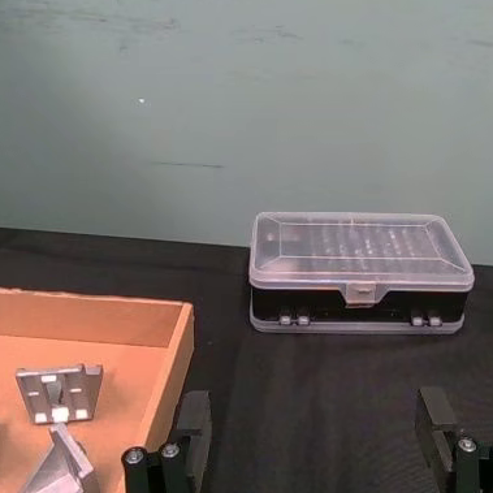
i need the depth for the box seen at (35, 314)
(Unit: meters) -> approx. 0.346 meters
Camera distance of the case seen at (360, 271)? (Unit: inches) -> approx. 14.0 inches
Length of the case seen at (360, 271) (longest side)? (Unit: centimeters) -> approx. 15.6 centimeters
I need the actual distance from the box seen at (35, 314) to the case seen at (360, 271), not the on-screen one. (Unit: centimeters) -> approx. 22.4 centimeters
